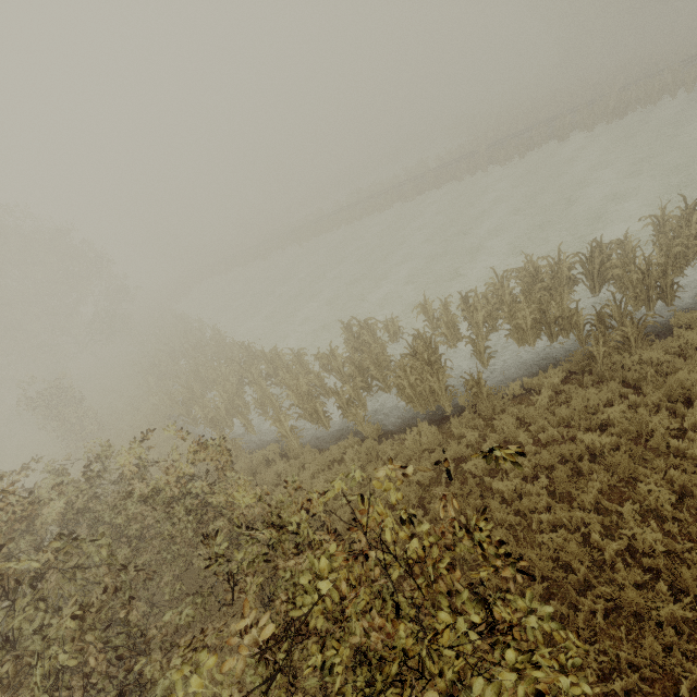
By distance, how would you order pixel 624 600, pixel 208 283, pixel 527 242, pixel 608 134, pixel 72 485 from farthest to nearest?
pixel 208 283 > pixel 608 134 > pixel 527 242 > pixel 72 485 > pixel 624 600

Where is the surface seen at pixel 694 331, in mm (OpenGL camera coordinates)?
(7372, 360, -7430)

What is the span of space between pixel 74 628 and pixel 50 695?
85cm

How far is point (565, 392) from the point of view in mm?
8492

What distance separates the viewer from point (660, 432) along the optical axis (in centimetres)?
652

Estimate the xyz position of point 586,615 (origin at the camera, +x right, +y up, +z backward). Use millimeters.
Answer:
(3505, -3938, -5133)

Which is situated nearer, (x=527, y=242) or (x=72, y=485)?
(x=72, y=485)

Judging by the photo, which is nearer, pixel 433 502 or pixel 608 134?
pixel 433 502

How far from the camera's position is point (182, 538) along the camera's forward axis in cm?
686

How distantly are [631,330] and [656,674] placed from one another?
6.26m

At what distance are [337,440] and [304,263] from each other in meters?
24.9

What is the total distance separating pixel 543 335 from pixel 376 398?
5.56m

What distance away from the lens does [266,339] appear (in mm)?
21609

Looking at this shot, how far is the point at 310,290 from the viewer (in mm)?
25609

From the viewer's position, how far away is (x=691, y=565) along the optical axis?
16.6 ft

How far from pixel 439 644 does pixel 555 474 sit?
235 inches

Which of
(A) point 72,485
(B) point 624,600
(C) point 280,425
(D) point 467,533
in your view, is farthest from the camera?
(C) point 280,425

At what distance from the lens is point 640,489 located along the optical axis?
19.5ft

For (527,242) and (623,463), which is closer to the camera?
(623,463)
